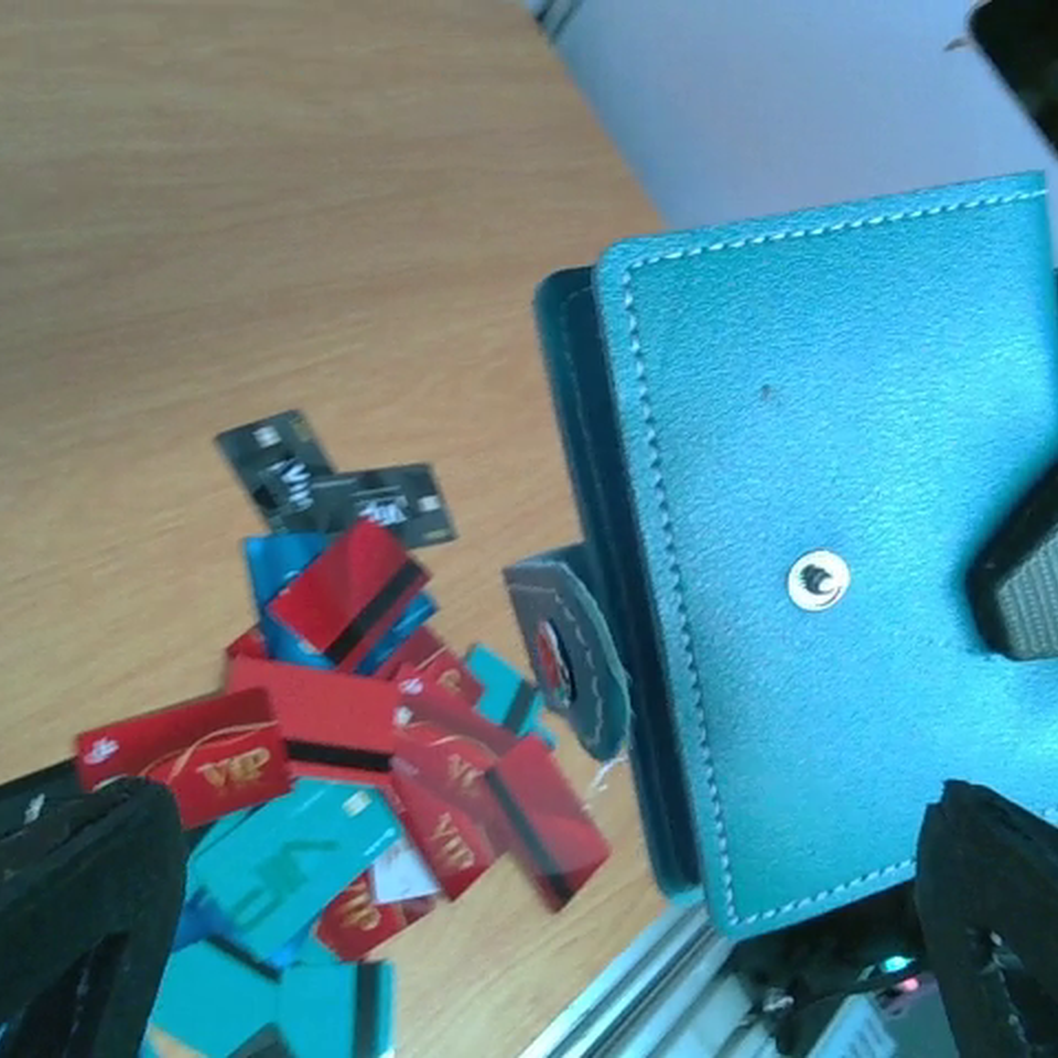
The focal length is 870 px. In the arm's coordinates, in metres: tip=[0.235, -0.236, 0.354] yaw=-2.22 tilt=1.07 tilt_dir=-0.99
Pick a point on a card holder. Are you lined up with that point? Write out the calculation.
Card holder: pixel (812, 402)
Spot straight below the gripper: (107, 953)
Error right in the picture ≈ 0.031 m
Error up in the picture ≈ 0.059 m
Picture right, in the arm's axes = (cos(yaw), sin(yaw)) = (cos(-2.22), sin(-2.22)) = (-0.605, -0.797)
Picture up, in the arm's axes = (-sin(yaw), cos(yaw)) = (0.797, -0.605)
Move = error right * picture right + error up * picture up = 0.031 * (-0.605, -0.797) + 0.059 * (0.797, -0.605) = (0.028, -0.060) m
New position = tip + move = (0.235, -0.236) + (0.028, -0.060) = (0.263, -0.296) m
Length of the move = sqrt(0.028^2 + (-0.060)^2) = 0.066 m
Lined up (within 0.02 m)? 0.066 >= 0.02, so no
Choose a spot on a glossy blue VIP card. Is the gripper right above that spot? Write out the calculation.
Glossy blue VIP card: pixel (303, 847)
Spot straight below the gripper: (107, 953)
Error right in the picture ≈ 0.073 m
Error up in the picture ≈ 0.048 m
Picture right, in the arm's axes = (cos(yaw), sin(yaw)) = (cos(-2.22), sin(-2.22)) = (-0.605, -0.797)
Picture up, in the arm's axes = (-sin(yaw), cos(yaw)) = (0.797, -0.605)
Move = error right * picture right + error up * picture up = 0.073 * (-0.605, -0.797) + 0.048 * (0.797, -0.605) = (-0.006, -0.087) m
New position = tip + move = (0.235, -0.236) + (-0.006, -0.087) = (0.229, -0.323) m
Length of the move = sqrt((-0.006)^2 + (-0.087)^2) = 0.087 m
Lined up (within 0.02 m)? 0.087 >= 0.02, so no
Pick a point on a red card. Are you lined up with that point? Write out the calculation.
Red card: pixel (214, 748)
Spot straight below the gripper: (107, 953)
Error right in the picture ≈ 0.026 m
Error up in the picture ≈ 0.087 m
Picture right, in the arm's axes = (cos(yaw), sin(yaw)) = (cos(-2.22), sin(-2.22)) = (-0.605, -0.797)
Picture up, in the arm's axes = (-sin(yaw), cos(yaw)) = (0.797, -0.605)
Move = error right * picture right + error up * picture up = 0.026 * (-0.605, -0.797) + 0.087 * (0.797, -0.605) = (0.054, -0.073) m
New position = tip + move = (0.235, -0.236) + (0.054, -0.073) = (0.289, -0.309) m
Length of the move = sqrt(0.054^2 + (-0.073)^2) = 0.091 m
Lined up (within 0.02 m)? 0.091 >= 0.02, so no
